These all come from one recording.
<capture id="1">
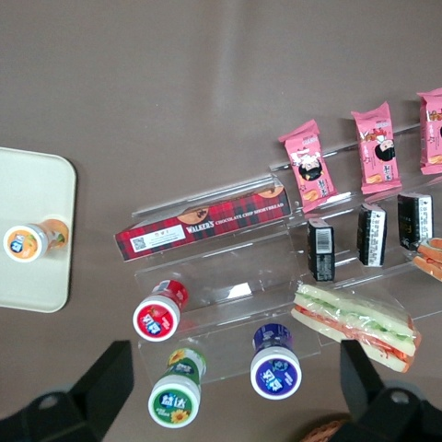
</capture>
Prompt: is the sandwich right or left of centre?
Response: right

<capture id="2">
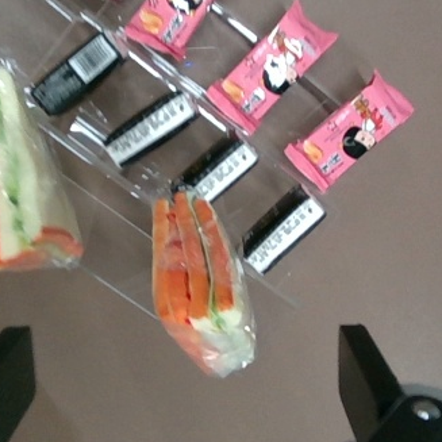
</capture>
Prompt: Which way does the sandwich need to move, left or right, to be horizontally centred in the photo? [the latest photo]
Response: right

